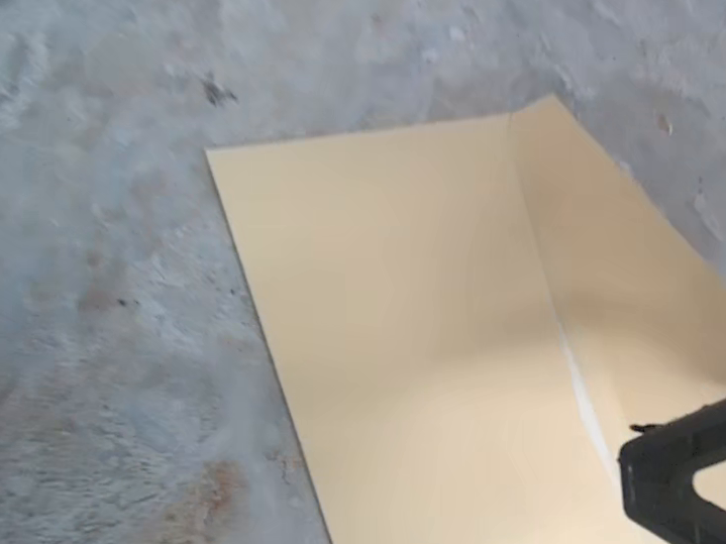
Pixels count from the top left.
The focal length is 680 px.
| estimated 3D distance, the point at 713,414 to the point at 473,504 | 0.107 metres |
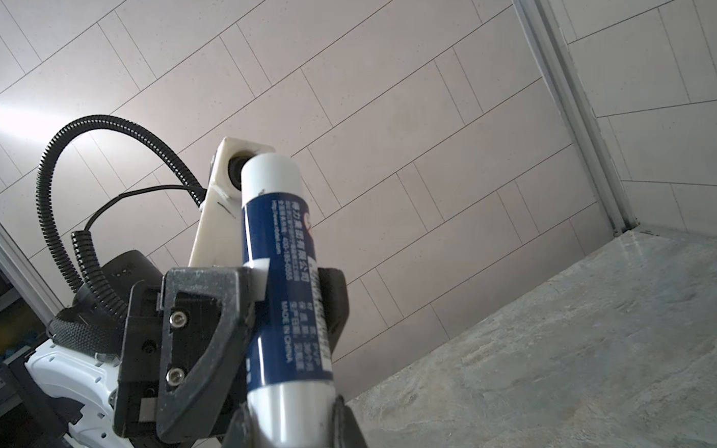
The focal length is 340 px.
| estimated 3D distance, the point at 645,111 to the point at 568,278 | 0.268 metres |
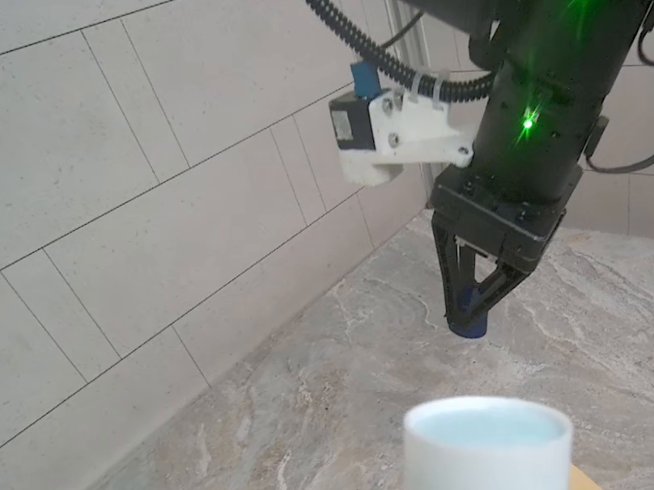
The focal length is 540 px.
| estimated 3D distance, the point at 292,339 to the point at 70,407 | 0.229 metres |
